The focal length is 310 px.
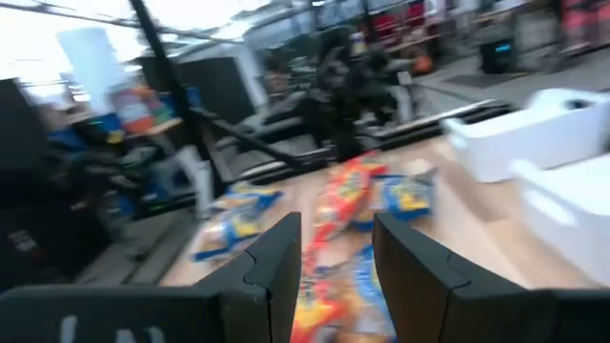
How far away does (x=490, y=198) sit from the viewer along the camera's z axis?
435mm

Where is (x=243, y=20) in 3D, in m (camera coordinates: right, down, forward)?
(-0.875, -2.037, 4.072)

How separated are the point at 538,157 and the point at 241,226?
47.9cm

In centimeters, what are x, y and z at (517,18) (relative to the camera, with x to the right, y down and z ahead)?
(291.3, -217.8, 427.2)

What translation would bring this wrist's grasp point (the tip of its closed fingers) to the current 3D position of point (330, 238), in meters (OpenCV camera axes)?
(0.021, 0.080, 0.359)

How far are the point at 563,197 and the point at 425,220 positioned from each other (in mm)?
186

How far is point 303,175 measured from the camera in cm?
75.6

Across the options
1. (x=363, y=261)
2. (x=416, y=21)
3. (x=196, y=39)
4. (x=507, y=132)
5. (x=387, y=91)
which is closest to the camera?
(x=363, y=261)

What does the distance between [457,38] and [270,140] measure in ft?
15.558

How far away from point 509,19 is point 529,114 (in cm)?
495.5

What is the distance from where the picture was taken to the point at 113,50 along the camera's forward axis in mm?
2492

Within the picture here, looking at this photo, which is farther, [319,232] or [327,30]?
[327,30]

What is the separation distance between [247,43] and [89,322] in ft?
15.015

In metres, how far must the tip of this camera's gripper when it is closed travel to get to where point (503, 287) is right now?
0.057

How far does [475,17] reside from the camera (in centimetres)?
459.8

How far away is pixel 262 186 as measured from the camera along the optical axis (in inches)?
31.91

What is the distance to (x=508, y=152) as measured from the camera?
0.454m

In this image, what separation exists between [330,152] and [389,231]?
0.690 meters

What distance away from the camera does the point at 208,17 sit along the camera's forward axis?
157.89 inches

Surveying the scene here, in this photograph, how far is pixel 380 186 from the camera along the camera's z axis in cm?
48.7

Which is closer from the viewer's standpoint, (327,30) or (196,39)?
(327,30)

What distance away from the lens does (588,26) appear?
3.823 meters

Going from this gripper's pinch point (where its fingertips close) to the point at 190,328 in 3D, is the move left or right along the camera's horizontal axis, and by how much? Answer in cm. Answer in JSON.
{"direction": "left", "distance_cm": 2.4}

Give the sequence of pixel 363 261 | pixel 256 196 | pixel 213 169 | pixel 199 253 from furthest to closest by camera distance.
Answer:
1. pixel 213 169
2. pixel 256 196
3. pixel 199 253
4. pixel 363 261

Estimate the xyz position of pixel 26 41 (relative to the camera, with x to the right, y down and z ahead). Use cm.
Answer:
(-255.9, -119.6, 275.6)

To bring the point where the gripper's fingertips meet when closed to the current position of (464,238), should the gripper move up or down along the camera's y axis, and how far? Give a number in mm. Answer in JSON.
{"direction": "down", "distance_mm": 62}

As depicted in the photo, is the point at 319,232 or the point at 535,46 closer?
the point at 319,232
